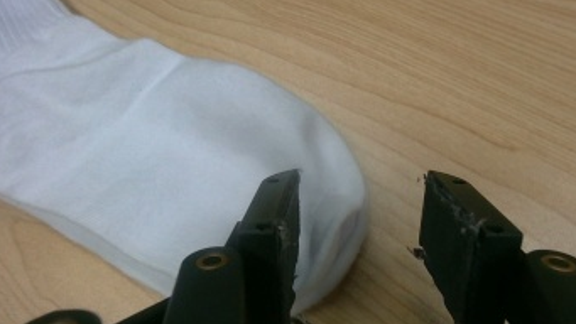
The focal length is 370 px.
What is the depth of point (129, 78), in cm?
15.6
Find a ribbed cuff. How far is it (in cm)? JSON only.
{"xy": [14, 9], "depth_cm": 17.9}
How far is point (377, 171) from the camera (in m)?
0.14
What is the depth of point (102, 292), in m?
0.13
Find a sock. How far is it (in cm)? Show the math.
Location: (130, 137)
Opposite edges: (105, 258), (188, 58)
Size in pixels = √((188 - 105)² + (258 - 58)²) = 217 px
Real size ≈ 8.7 cm
Distance = focal length × real size / size in pixels = 370 × 8.7 / 217 = 14.8 cm
